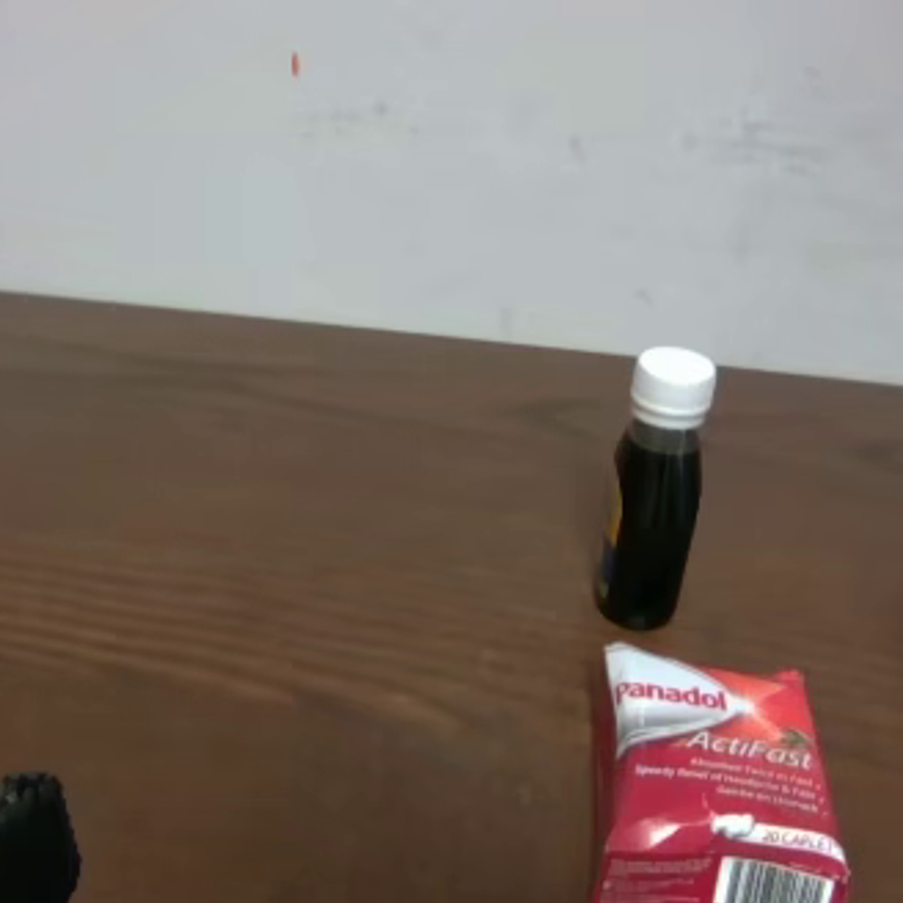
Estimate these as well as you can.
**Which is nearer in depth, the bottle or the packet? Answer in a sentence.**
Comparing the bottle with the packet, the nearer to the camera is the packet.

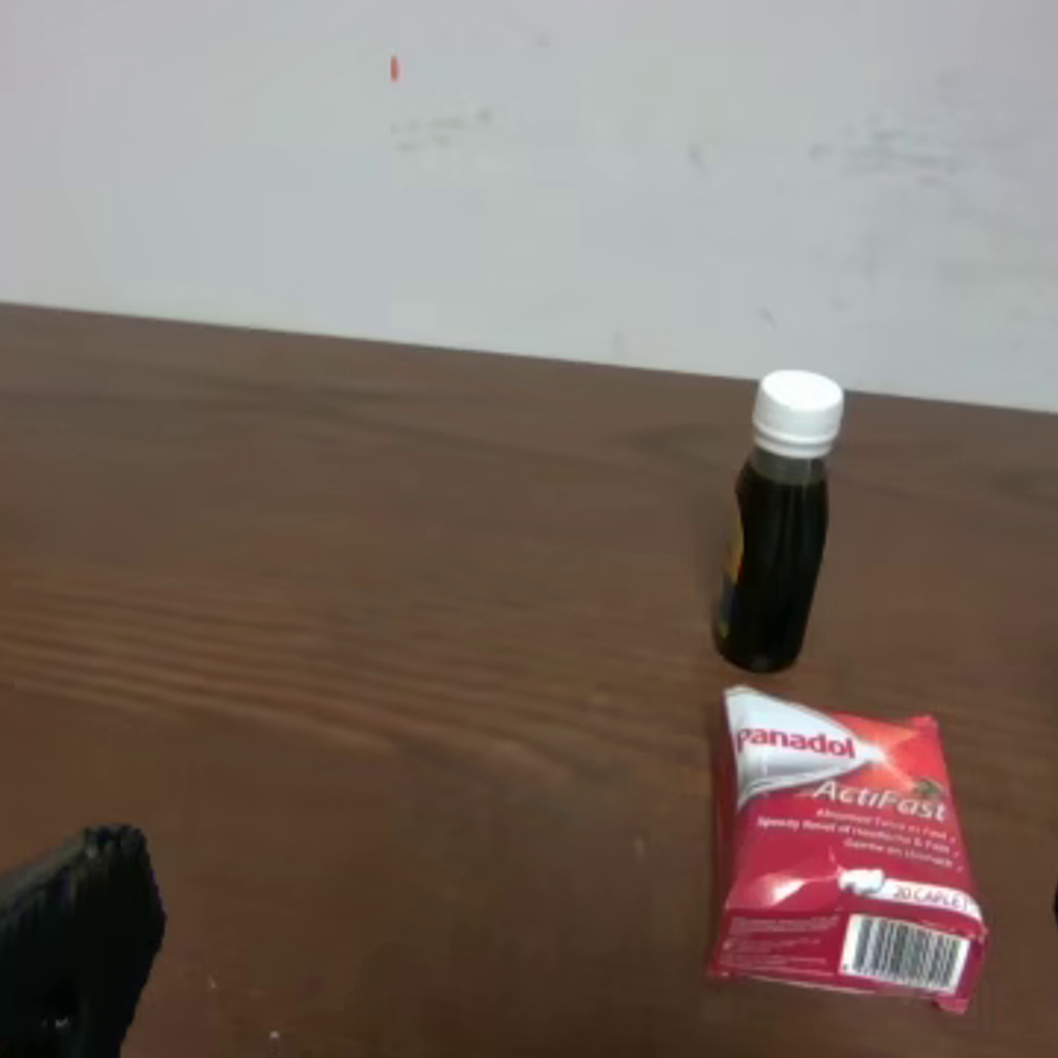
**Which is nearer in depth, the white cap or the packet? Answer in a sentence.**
Comparing the white cap with the packet, the nearer to the camera is the packet.

